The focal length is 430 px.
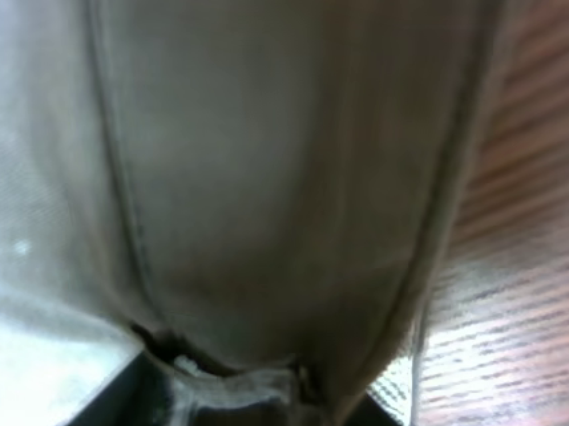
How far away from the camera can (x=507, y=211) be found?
0.247ft

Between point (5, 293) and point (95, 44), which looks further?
point (5, 293)

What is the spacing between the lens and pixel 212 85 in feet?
0.21

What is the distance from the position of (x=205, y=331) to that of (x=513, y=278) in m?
0.06

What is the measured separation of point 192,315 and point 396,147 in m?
0.05

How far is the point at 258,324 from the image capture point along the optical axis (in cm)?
9.0

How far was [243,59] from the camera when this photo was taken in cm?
6.3

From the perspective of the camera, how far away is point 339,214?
0.08 m

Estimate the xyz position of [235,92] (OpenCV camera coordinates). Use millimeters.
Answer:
(-8, -19, 66)

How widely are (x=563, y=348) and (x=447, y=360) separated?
2.0 centimetres

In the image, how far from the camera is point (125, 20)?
2.38 inches

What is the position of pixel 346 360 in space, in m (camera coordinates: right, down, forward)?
(0.013, 0.031, 0.093)

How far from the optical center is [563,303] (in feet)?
0.27

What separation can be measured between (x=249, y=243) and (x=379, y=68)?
3.7cm

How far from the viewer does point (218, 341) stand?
9.2 cm

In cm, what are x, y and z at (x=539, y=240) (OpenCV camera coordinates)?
(4.2, 0.5, 7.7)

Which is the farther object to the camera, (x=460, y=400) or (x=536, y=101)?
(x=460, y=400)

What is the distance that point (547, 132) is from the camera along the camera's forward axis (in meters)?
0.07

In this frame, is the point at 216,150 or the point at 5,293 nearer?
the point at 216,150

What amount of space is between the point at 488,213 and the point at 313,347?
0.04 meters

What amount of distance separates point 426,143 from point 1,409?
0.447 ft
